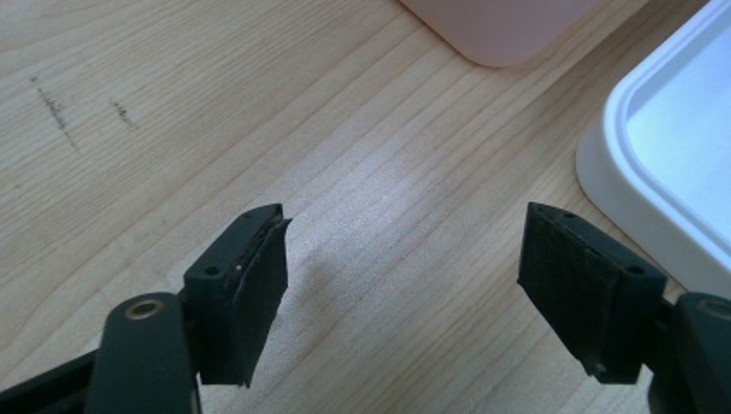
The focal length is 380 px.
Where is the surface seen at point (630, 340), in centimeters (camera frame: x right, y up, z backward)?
(4.8, -2.4, -6.8)

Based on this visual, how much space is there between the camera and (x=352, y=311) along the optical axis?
12.6 cm

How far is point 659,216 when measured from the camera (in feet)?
0.351

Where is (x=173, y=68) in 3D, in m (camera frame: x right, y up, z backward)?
(-0.079, 0.057, -0.153)

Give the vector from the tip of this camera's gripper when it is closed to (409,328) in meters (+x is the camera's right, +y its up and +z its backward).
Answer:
(0.005, -0.033, -0.011)

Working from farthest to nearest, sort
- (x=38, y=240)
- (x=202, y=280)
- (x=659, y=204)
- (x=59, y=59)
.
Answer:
1. (x=59, y=59)
2. (x=38, y=240)
3. (x=659, y=204)
4. (x=202, y=280)

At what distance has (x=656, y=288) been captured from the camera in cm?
6.4

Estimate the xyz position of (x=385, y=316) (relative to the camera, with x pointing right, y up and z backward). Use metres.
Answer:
(0.006, -0.037, -0.125)

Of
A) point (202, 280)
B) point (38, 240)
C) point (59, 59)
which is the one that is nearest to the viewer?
point (202, 280)

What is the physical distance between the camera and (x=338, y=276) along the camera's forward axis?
0.129 metres

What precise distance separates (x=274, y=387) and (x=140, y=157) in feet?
0.322

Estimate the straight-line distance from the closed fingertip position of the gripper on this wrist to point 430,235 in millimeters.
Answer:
24

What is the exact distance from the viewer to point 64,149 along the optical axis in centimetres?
14.4

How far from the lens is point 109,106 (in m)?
0.149

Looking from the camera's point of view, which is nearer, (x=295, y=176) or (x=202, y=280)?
(x=202, y=280)

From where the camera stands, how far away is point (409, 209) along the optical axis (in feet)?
0.445

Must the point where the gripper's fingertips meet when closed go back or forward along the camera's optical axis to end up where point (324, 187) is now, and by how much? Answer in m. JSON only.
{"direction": "forward", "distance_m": 0.025}

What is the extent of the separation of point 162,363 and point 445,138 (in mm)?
119

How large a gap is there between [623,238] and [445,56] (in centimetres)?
9.6

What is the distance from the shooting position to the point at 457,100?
148 millimetres

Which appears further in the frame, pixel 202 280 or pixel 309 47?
pixel 309 47

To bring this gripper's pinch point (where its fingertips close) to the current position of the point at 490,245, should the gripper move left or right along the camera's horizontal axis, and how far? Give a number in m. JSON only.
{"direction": "right", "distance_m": 0.034}

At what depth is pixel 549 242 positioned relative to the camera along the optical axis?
84 millimetres

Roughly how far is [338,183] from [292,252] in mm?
30

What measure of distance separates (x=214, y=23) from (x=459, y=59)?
10.5 centimetres

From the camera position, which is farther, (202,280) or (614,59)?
(614,59)

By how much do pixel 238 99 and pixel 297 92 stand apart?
0.077ft
